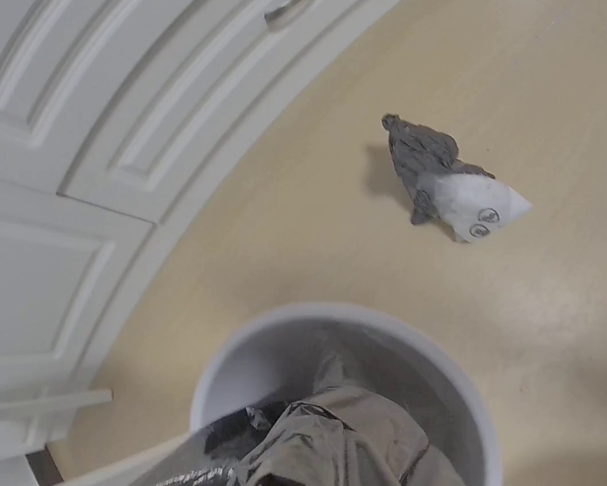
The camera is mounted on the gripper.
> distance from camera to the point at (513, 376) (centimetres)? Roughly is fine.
31 cm
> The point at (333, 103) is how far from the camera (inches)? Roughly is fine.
20 in
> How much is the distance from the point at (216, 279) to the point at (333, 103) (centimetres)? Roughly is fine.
37 cm
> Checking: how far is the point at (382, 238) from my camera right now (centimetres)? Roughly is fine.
42 cm
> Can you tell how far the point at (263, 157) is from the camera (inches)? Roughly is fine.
21 in
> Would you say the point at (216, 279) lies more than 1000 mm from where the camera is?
no
